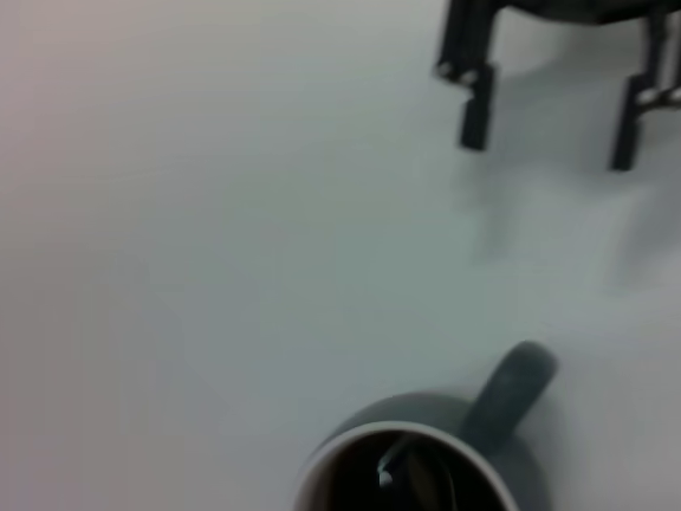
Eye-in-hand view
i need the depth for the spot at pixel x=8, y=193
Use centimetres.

39.1

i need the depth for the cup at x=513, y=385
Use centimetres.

24.1

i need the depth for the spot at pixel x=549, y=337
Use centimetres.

30.3

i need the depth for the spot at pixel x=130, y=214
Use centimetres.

36.8

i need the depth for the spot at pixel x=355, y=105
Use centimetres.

34.3

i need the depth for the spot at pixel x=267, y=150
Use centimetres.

35.2

